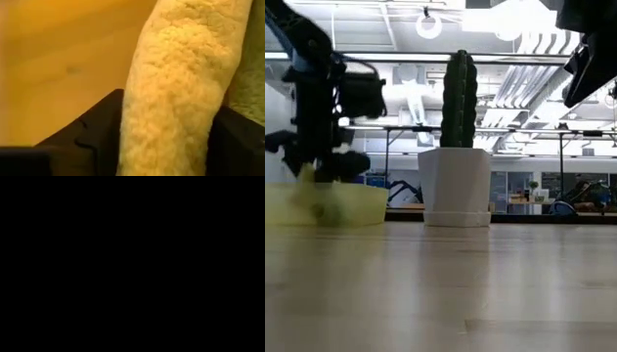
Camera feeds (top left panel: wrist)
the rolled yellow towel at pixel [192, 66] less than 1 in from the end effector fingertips No.
